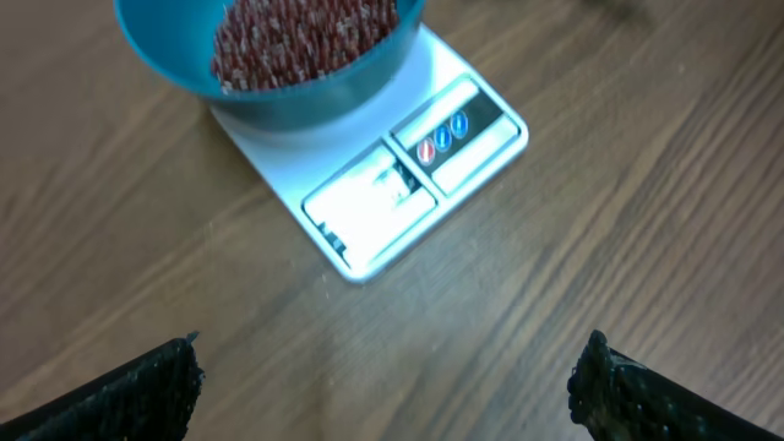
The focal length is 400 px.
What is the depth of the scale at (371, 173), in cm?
26.6
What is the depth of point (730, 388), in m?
0.219
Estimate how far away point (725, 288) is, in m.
0.234
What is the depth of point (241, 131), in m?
0.260
